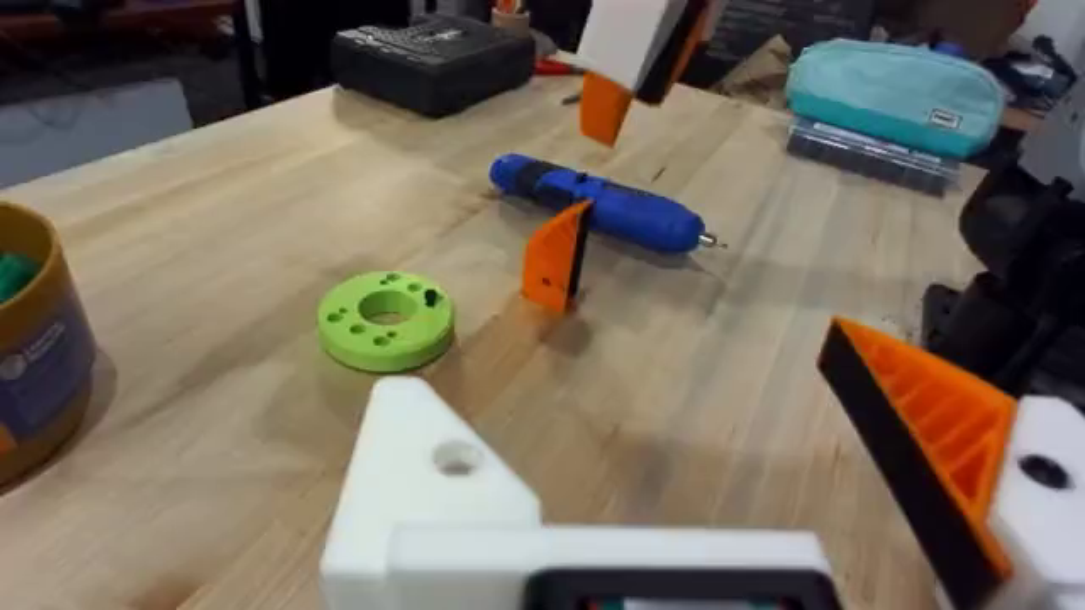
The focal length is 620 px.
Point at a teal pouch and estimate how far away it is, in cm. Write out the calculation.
Position in the image: (902, 94)
Opposite edges: (882, 137), (908, 48)
Apparent size = sqrt((908 - 882)^2 + (137 - 48)^2) = 93 px
Actual size ≈ 11.0 cm
Distance from the camera = focal length * actual size / apparent size = 620 * 11.0 / 93 = 73.3 cm
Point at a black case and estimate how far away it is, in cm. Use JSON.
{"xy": [438, 65], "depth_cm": 69.6}
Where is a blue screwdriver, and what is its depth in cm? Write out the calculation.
Position in the image: (646, 219)
Opposite edges: (491, 167), (717, 243)
Apparent size = sqrt((717 - 491)^2 + (243 - 167)^2) = 238 px
Actual size ≈ 21.9 cm
Distance from the camera = focal length * actual size / apparent size = 620 * 21.9 / 238 = 57.1 cm
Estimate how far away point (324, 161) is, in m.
0.608
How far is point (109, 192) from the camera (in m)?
0.517
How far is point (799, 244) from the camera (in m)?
0.587
